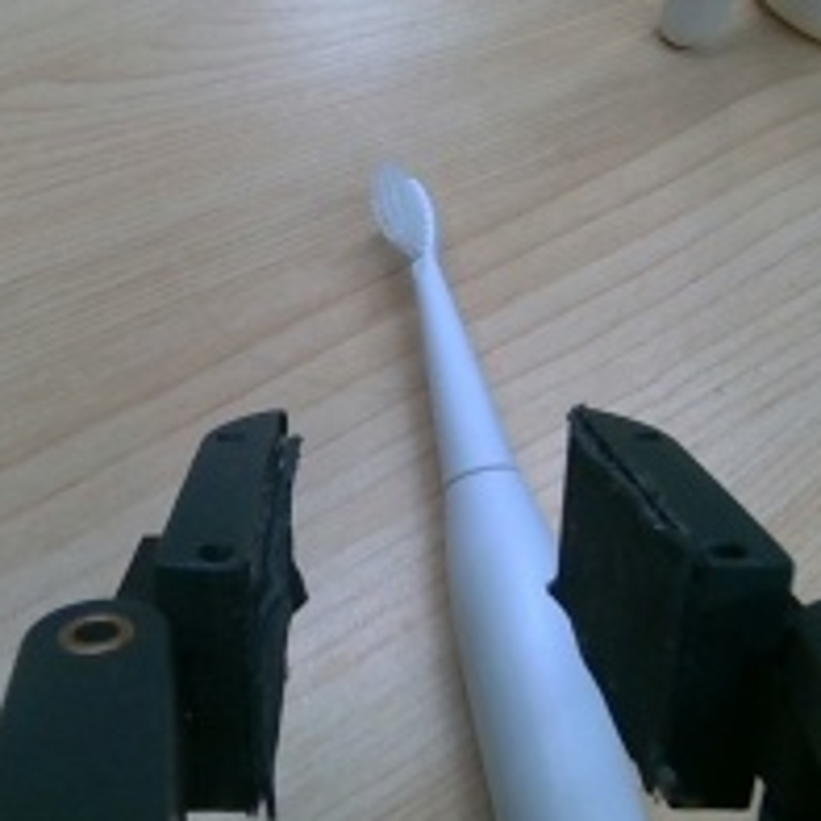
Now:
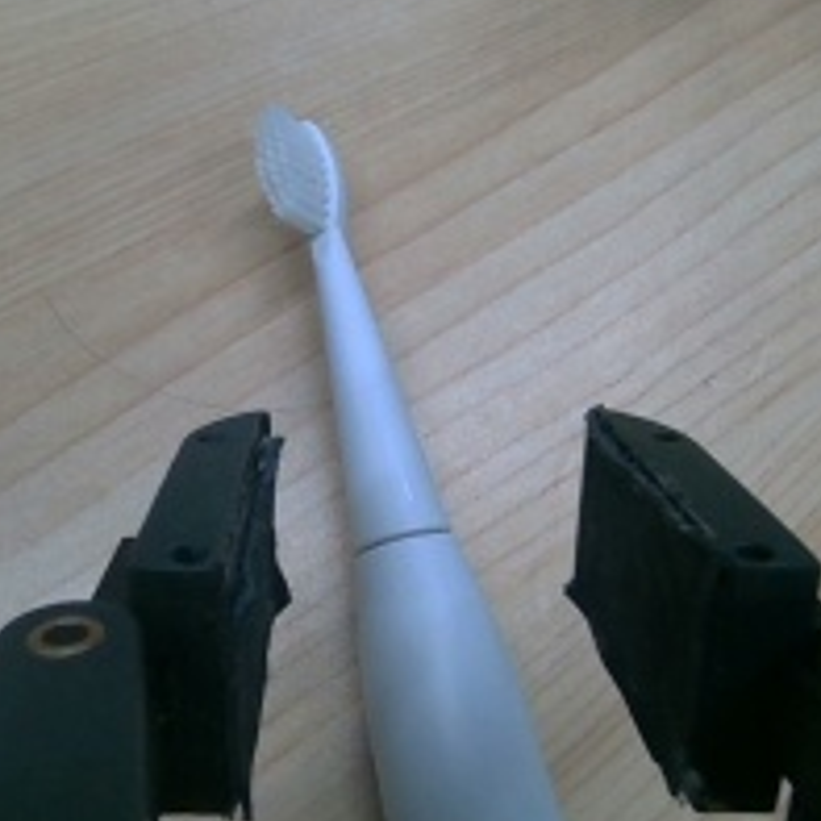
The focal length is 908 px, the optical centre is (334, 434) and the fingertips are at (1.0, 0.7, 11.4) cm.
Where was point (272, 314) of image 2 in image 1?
[376, 322]
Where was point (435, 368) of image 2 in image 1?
[503, 367]
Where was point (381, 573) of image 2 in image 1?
[465, 503]
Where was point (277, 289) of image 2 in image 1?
[379, 303]
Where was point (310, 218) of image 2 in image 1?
[413, 245]
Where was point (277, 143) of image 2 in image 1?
[389, 189]
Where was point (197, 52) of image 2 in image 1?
[321, 129]
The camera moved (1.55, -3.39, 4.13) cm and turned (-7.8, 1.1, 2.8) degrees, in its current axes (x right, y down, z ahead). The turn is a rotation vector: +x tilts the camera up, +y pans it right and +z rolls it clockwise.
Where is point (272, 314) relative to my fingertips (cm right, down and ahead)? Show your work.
Same point in image 1: (376, 322)
Lens distortion: small
Corrected for the turn = (376, 322) rotated by (7.8, -1.1, -2.8) degrees = (351, 192)
Shift in y = 192 - 314 = -122 px
Pixels from centre = 192 - 434 = -242 px
Depth = (focal length * move down - pixels from centre * move ahead) / shift = (908 * (-3.39) - (-242) * 4.13) / (-122) = (-3078.12 - (-999.46)) / (-122) = -2078.66 / (-122) = 17.0 cm
Right of the camera = (x - centre x) * depth / focal length = (272 - 334) * 17.0 / 908 = -1.2 cm
Down from the camera = (y - centre y) * depth / focal length = (314 - 434) * 17.0 / 908 = -2.2 cm
Offset = (right, down, depth) - fingertips = (-1.2, -2.2, 17.0) - (1.0, 0.7, 11.4) = (-2.2, -2.9, 5.6) cm
Between the fingers? no
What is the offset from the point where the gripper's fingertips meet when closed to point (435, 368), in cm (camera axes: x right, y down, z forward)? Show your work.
Same point in image 1: (503, 367)
Lens distortion: small
Corrected for the turn = (503, 367) rotated by (7.8, -1.1, -2.8) degrees = (482, 233)
Shift in y = 233 - 368 = -135 px
Pixels from centre = 233 - 434 = -201 px
Depth = (focal length * move down - pixels from centre * move ahead) / shift = (908 * (-3.39) - (-201) * 4.13) / (-135) = (-3078.12 - (-830.13)) / (-135) = -2247.99 / (-135) = 16.7 cm
Right of the camera = (x - centre x) * depth / focal length = (435 - 334) * 16.7 / 908 = 1.9 cm
Down from the camera = (y - centre y) * depth / focal length = (368 - 434) * 16.7 / 908 = -1.2 cm
Offset = (right, down, depth) - fingertips = (1.9, -1.2, 16.7) - (1.0, 0.7, 11.4) = (0.9, -1.9, 5.3) cm
Between the fingers? no
